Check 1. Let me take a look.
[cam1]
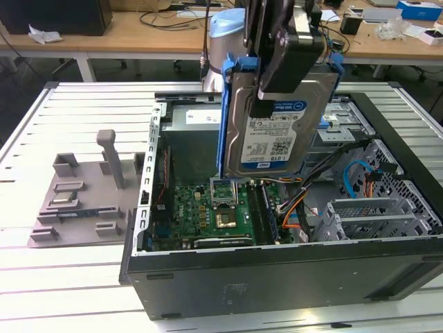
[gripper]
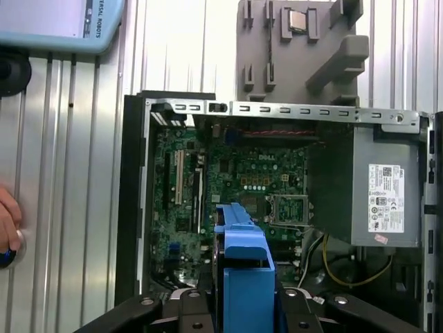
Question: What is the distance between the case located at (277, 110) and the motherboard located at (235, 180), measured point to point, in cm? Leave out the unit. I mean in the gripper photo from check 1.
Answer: 17.7

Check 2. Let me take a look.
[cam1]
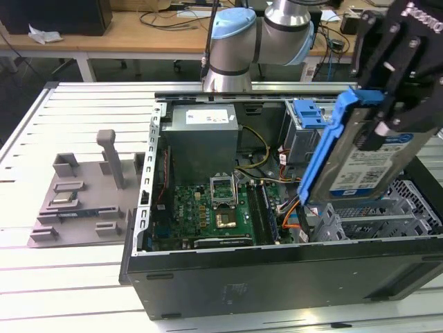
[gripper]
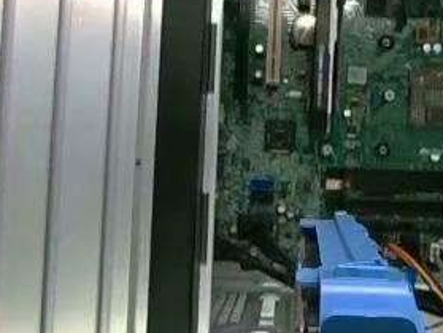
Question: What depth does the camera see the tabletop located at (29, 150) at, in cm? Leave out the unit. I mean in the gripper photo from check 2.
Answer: 47.2

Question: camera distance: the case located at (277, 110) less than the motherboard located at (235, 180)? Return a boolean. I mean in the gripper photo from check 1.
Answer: True

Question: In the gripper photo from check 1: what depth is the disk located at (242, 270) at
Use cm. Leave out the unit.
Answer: 11.7

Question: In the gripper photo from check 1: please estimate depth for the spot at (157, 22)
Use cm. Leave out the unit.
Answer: 47.5

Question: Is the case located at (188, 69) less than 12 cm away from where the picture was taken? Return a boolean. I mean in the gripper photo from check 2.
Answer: False

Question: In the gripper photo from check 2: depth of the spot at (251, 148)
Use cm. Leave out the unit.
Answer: 43.5

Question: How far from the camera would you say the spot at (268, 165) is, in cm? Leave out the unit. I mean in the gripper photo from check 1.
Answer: 45.1

